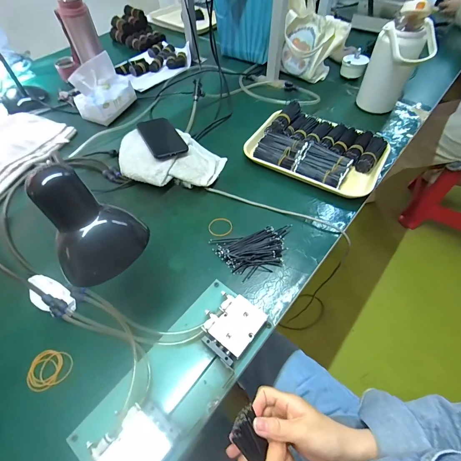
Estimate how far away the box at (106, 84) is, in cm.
74.4
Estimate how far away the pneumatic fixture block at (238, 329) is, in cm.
40.5
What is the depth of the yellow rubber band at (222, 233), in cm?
53.8
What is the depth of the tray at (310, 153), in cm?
63.5
